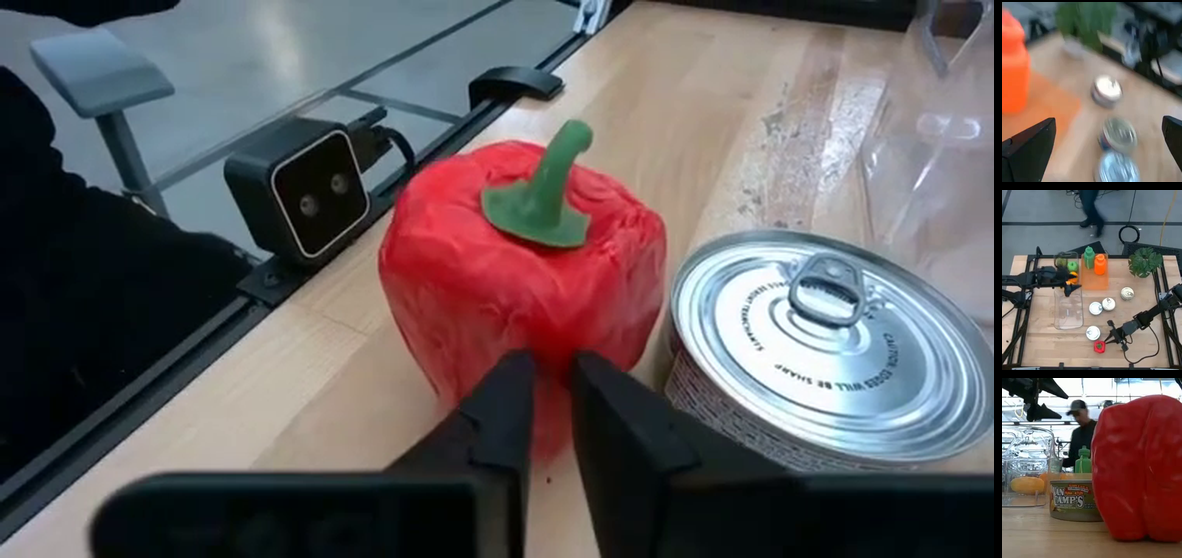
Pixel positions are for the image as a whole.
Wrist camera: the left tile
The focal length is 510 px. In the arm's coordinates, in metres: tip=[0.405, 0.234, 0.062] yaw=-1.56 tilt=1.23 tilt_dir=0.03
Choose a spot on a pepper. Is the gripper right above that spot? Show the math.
Pepper: pixel (481, 279)
Spot straight below the gripper: (547, 367)
Offset right in the picture ≈ -0.013 m
Offset up in the picture ≈ 0.004 m
Picture right, in the arm's axes = (cos(yaw), sin(yaw)) = (cos(-1.56), sin(-1.56)) = (0.011, -1.000)
Picture up, in the arm's axes = (-sin(yaw), cos(yaw)) = (1.000, 0.011)
Move = offset right × picture right + offset up × picture up = -0.013 × (0.011, -1.000) + 0.004 × (1.000, 0.011) = (0.004, 0.013) m
Target = tip + move = (0.405, 0.234) + (0.004, 0.013) = (0.409, 0.247) m
Length of the move = √(0.004² + 0.013²) = 0.014 m
Lined up (within 0.02 m)? 0.014 < 0.02, so yes
